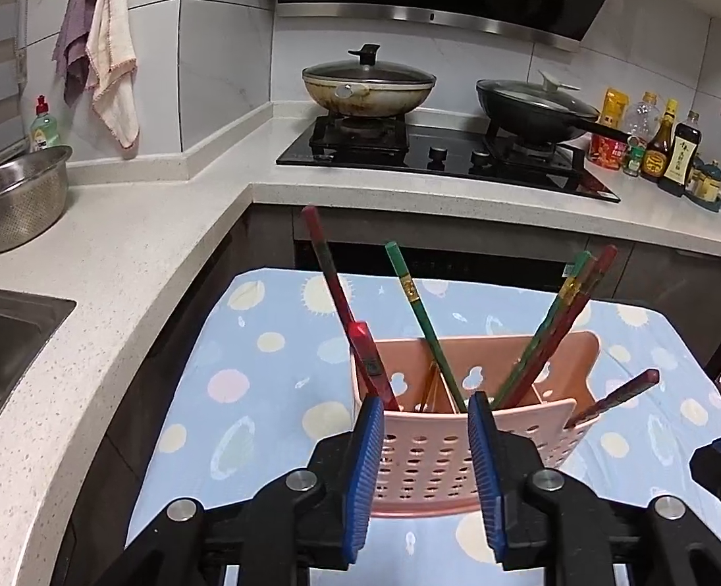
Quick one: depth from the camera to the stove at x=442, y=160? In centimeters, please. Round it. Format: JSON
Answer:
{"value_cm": 81}
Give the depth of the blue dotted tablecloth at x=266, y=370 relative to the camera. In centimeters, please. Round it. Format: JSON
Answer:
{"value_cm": 42}
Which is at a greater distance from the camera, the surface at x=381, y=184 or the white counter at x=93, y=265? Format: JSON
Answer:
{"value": "surface at x=381, y=184"}
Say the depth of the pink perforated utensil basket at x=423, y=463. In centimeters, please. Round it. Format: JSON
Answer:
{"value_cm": 25}
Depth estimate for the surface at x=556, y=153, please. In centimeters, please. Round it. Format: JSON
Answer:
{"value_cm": 93}
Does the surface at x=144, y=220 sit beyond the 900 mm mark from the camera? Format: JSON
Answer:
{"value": false}
